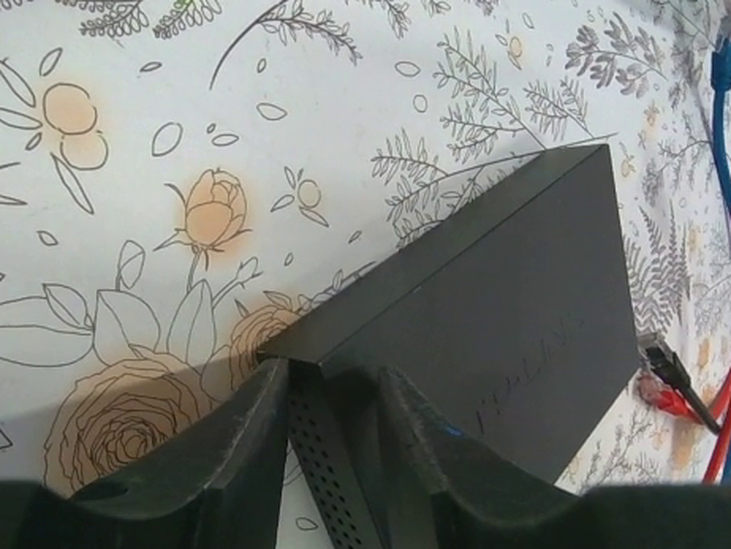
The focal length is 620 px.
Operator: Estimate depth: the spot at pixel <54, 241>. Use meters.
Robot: 0.121
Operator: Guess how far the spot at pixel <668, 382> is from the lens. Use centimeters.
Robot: 33.5
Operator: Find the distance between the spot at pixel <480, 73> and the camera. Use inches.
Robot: 8.7
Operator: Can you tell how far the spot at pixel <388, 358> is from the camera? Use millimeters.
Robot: 153
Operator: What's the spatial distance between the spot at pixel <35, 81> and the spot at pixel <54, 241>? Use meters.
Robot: 0.031
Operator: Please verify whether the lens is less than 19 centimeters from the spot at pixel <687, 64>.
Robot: No.
